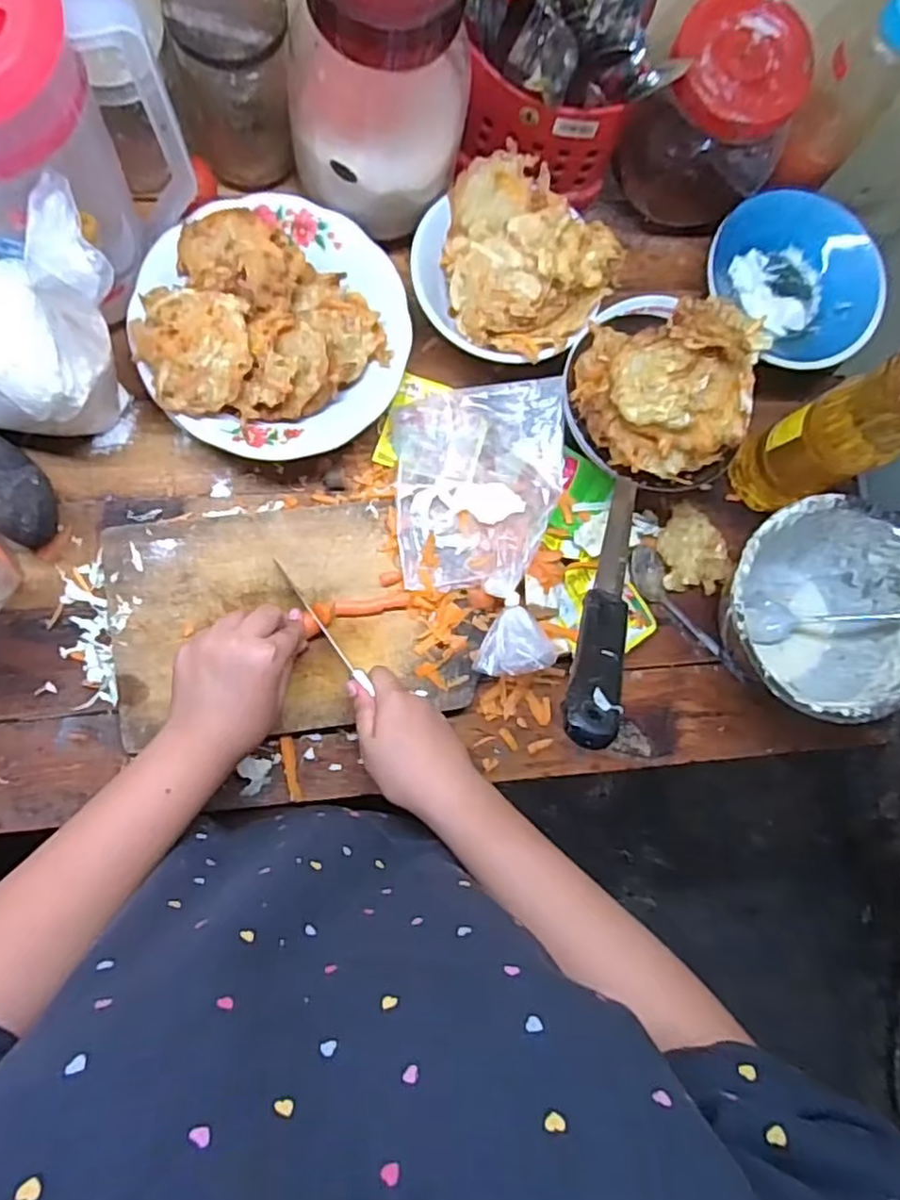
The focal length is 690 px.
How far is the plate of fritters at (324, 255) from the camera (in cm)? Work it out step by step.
Edges: (128, 328), (412, 328)
Physical size ~ 22.4 cm
Apparent size = 412 - 128 = 284 px
Distance from the camera = focal length * physical size / apparent size = 690 * 22.4 / 284 = 54.4 cm
